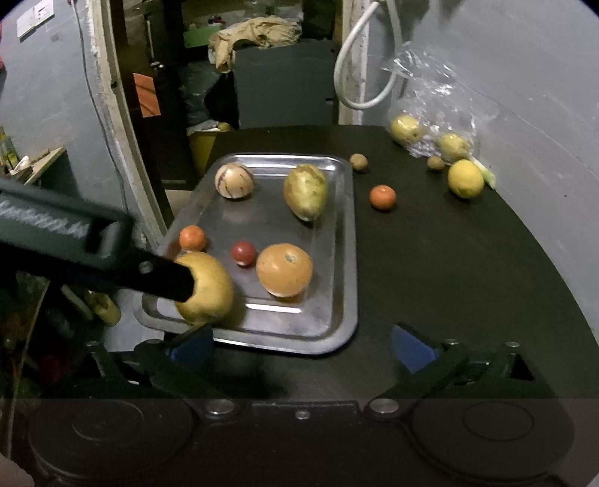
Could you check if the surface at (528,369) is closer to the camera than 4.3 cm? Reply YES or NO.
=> NO
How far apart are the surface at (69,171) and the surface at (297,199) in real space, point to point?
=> approx. 95.1 cm
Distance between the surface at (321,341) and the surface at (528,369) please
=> approx. 16.0 cm
